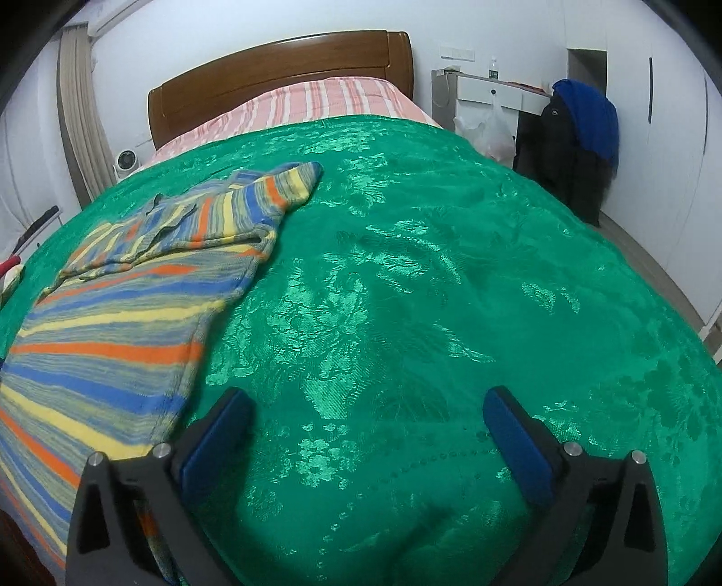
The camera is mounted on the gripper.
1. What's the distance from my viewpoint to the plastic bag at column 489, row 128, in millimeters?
1161 millimeters or so.
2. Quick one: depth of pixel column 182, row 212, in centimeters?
Estimated at 25.8 centimeters.
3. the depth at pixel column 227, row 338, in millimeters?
Somewhere near 125 millimeters.
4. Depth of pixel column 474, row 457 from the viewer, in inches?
Pixel column 474, row 457 sits about 3.1 inches away.
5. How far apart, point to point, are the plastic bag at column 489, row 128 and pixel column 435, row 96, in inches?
About 18.1 inches apart.
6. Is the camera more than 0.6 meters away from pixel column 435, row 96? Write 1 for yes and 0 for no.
1
